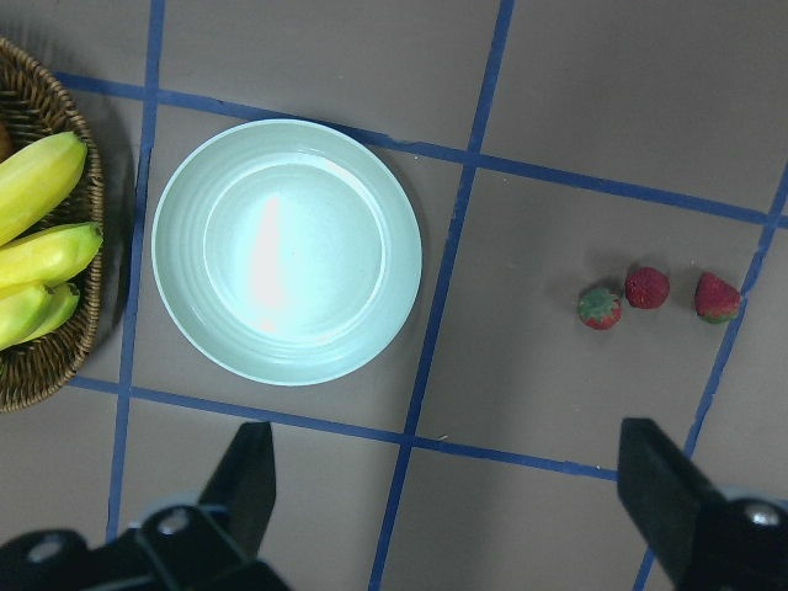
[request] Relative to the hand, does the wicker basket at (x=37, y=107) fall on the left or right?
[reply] Left, as far as I can tell.
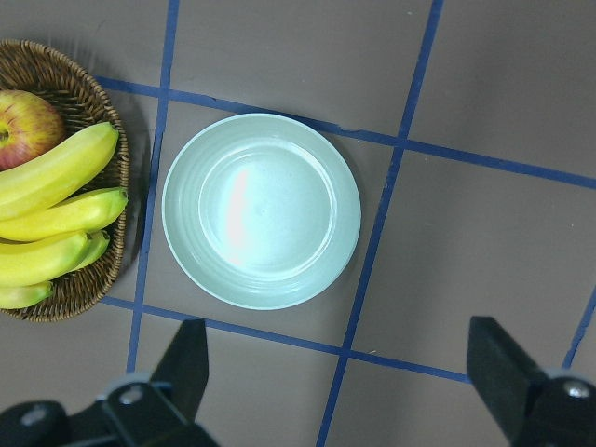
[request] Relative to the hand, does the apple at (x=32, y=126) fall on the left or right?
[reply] Left, as far as I can tell.
